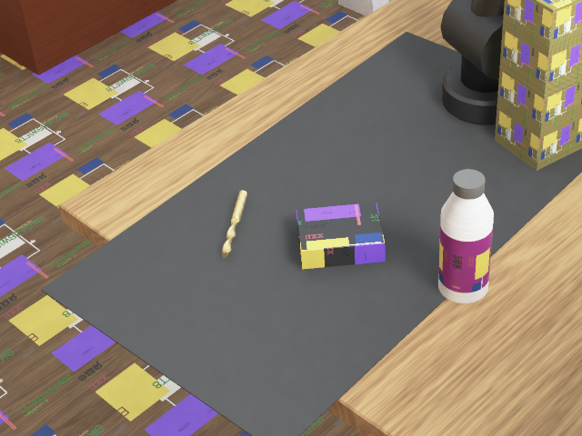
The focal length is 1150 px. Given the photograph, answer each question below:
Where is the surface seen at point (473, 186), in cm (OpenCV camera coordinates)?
(17.1, -3.0, 108.6)

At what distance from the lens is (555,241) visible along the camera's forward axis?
4.045 ft

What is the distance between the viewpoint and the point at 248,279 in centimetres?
121.3

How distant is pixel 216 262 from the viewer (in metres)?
1.235

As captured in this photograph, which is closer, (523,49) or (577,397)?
(577,397)

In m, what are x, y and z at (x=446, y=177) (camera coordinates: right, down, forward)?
(0.179, -0.046, 1.322)

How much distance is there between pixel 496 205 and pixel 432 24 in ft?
1.284

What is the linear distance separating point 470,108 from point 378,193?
0.170 m

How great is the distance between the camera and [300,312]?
3.846ft

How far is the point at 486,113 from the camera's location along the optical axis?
137.8cm

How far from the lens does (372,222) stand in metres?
1.228

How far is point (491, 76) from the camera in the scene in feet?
4.419

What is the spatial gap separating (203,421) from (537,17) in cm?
126.1

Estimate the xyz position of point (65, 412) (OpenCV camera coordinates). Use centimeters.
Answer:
(-44.4, 38.5, 226.5)

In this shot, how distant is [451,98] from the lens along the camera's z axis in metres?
1.393

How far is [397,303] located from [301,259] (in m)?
0.114

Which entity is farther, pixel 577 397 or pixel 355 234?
pixel 355 234

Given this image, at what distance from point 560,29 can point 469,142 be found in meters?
0.207

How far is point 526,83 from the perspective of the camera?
4.167 ft

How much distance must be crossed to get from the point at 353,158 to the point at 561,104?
246 mm
